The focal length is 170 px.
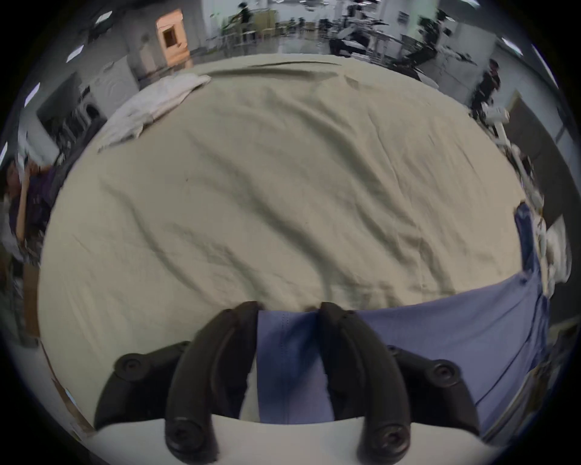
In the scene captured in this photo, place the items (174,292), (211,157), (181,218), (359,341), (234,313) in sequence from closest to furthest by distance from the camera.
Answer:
(359,341), (234,313), (174,292), (181,218), (211,157)

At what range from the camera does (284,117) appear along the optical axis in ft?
0.649

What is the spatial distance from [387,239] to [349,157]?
9.8 centimetres

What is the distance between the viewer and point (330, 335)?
82 mm

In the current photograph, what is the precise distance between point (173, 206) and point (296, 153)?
0.140 meters

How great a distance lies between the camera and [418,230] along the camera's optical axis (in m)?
0.140

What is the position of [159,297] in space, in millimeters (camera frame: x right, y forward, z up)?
(-117, 116, -57)

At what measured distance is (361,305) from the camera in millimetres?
117

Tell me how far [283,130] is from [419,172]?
0.181m

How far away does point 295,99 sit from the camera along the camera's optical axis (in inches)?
8.70

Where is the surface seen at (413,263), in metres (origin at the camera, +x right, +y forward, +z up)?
(0.111, 0.128, -0.028)

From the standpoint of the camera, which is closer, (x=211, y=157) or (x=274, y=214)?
(x=274, y=214)

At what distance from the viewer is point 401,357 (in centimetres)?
5.4

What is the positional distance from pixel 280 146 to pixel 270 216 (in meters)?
0.087

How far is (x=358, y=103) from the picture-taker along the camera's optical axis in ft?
0.741

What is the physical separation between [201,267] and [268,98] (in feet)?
0.885

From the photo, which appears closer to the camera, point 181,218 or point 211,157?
point 181,218

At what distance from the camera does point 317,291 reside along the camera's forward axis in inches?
4.79

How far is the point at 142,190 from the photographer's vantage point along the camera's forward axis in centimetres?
15.8

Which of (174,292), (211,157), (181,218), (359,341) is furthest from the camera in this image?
(211,157)

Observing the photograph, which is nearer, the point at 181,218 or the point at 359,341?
the point at 359,341

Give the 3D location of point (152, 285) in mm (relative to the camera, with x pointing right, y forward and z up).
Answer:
(-127, 120, -48)

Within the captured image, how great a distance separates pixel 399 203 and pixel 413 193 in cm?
3.1
